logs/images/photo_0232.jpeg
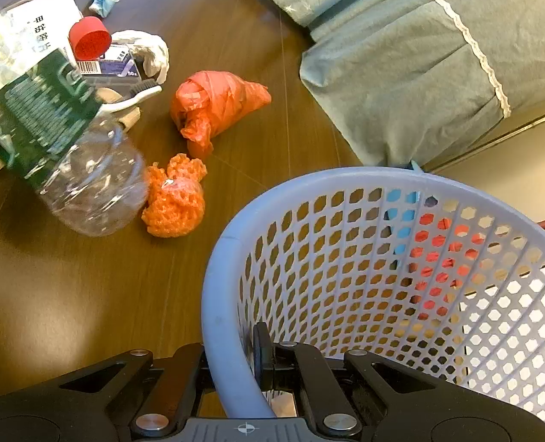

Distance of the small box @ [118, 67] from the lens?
0.258 m.
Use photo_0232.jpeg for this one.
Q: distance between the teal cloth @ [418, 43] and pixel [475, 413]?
0.734 m.
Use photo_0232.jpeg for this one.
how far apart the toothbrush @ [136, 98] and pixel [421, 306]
0.297 m.
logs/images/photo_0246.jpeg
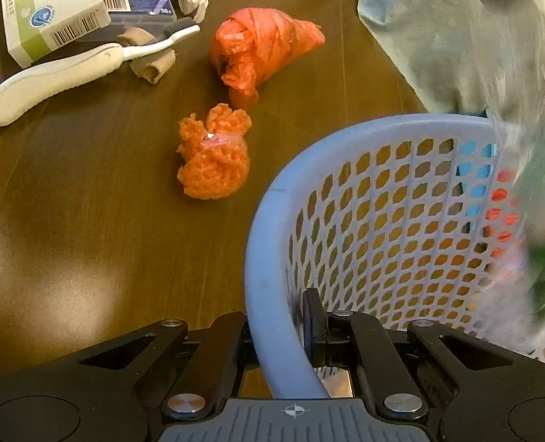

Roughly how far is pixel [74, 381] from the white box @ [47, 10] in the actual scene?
0.255 m.
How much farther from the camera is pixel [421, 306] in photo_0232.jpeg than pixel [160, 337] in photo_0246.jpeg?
0.144 m.
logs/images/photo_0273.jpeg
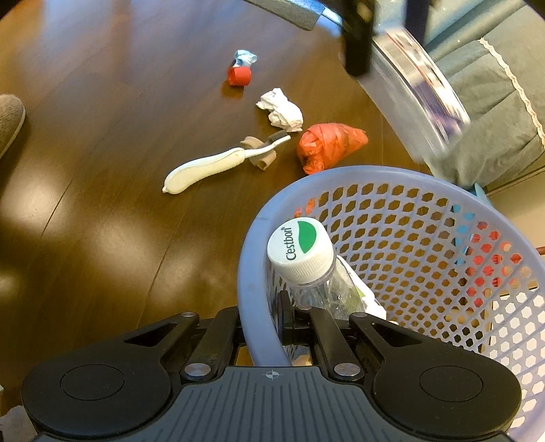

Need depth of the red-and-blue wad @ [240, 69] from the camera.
0.347 m.
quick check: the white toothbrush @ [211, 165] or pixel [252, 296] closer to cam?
Pixel [252, 296].
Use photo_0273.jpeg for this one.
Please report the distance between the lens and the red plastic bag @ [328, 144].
0.342 m.
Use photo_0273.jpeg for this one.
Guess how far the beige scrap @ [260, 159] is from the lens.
0.333 m.
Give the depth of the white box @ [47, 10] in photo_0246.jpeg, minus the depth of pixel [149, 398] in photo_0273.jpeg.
0.152 m.
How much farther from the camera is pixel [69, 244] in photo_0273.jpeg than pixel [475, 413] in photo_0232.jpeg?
0.171 m.
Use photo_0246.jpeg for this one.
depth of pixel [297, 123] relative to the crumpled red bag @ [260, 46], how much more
0.087 m.
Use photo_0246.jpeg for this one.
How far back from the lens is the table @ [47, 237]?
0.197 m.
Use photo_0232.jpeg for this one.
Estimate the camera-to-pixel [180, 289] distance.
0.258 m.
